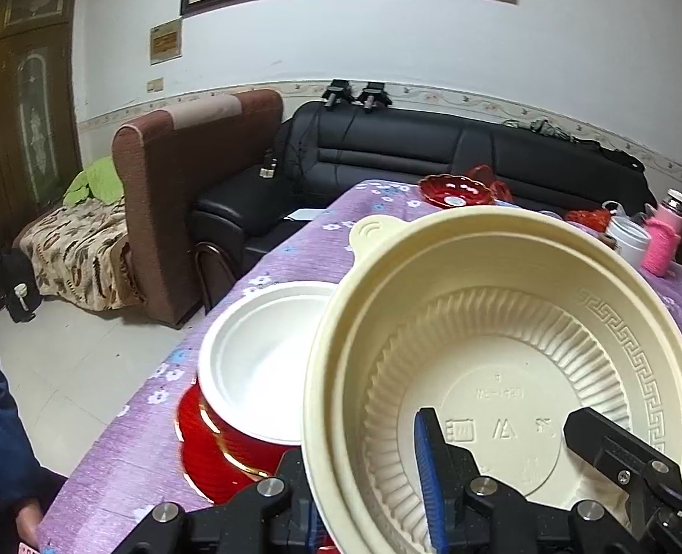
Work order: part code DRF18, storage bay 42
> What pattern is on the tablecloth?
Small flowers
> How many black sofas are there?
One
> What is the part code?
The part code is DRF18.
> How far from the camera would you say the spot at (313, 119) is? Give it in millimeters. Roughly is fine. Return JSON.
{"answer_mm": 1612}
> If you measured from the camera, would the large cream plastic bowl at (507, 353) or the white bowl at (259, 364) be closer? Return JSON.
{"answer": "large cream plastic bowl"}
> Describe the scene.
A room with a pale tiled floor has a black sofa against a white wall and a table with a purple floral covering. Bowls and other containers are on the table, and black gripper parts reach in from the bottom edge. A brown upholstered piece of furniture and a wooden door are on the left.
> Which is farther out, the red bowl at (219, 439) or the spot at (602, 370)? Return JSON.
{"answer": "red bowl at (219, 439)"}
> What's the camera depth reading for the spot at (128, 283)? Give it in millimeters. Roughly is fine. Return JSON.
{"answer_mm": 1398}
